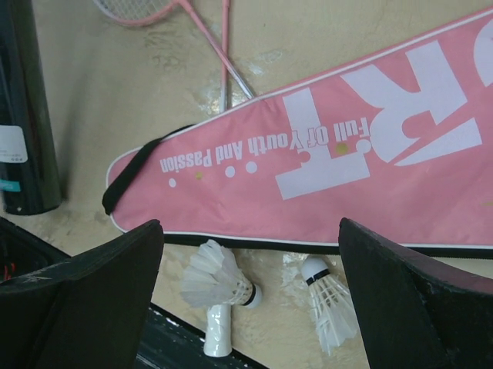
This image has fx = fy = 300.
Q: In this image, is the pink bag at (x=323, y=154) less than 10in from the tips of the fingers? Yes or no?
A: Yes.
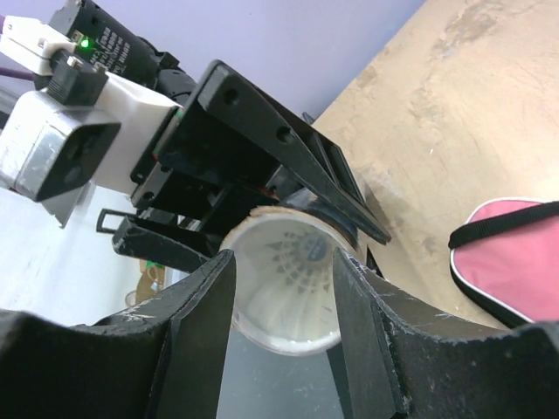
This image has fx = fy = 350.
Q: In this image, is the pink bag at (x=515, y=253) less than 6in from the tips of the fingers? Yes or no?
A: No.
